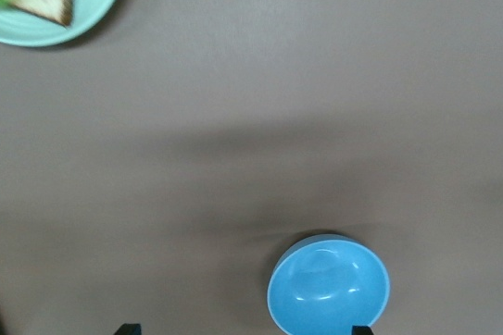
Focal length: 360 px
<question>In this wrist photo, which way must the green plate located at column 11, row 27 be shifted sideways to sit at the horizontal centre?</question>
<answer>right</answer>
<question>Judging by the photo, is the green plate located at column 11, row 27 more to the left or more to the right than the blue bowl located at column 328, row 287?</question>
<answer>left</answer>
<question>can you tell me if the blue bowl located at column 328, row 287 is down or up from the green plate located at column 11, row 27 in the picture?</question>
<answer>down</answer>
